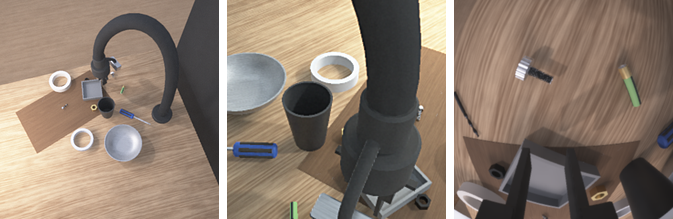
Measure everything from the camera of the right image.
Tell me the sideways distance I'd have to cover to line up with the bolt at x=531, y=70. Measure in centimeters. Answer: 1.3cm left
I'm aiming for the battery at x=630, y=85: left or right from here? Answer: right
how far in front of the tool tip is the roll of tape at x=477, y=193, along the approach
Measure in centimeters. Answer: approx. 0.8cm
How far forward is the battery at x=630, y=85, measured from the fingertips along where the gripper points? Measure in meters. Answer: approx. 0.021m
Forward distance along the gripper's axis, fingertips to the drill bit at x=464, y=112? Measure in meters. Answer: approx. 0.027m
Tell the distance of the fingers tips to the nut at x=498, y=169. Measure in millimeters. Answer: approx. 78mm
